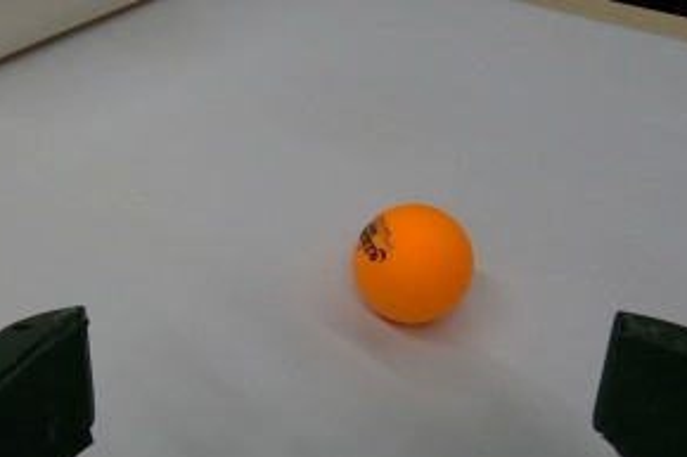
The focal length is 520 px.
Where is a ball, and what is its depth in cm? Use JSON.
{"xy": [411, 264], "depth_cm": 15.7}
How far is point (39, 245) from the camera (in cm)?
21.6
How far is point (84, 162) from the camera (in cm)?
25.2
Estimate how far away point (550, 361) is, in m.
0.167
